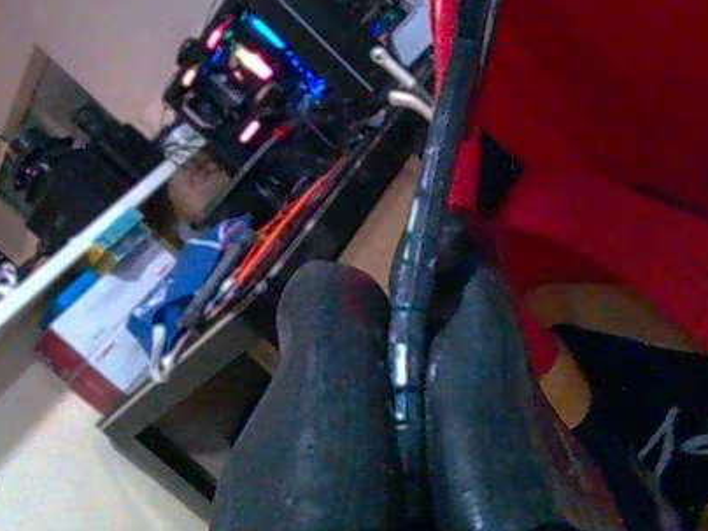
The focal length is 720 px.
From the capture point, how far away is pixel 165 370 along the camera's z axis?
117.4 centimetres

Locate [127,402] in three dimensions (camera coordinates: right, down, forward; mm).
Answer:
(-413, 248, 1304)

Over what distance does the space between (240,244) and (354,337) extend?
112.0cm

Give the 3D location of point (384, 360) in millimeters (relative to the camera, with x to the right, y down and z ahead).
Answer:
(3, 10, 73)

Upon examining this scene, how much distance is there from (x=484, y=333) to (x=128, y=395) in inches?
53.64

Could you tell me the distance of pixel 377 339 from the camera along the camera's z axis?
0.075m

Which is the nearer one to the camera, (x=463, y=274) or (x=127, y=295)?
(x=463, y=274)

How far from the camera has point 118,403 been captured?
4.469ft

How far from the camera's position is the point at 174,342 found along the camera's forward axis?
3.960 feet

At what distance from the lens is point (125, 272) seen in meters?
1.505

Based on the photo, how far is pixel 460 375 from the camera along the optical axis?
0.227ft

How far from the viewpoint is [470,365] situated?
7.0cm

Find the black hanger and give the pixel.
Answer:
[458,114]

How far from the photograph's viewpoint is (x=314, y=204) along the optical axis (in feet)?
3.877

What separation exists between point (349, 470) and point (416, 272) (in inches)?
0.97

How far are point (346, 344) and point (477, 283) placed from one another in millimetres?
17
